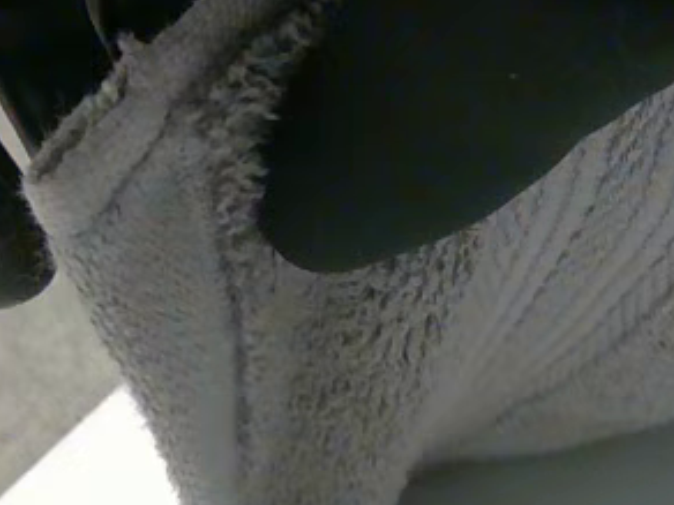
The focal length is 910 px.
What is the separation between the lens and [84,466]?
58.5 centimetres

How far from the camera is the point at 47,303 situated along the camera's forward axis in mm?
632

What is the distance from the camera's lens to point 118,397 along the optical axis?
0.639m

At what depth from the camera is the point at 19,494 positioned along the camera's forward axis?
0.599 meters

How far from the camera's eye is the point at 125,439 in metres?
0.588

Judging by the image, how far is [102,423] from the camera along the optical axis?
62.3cm
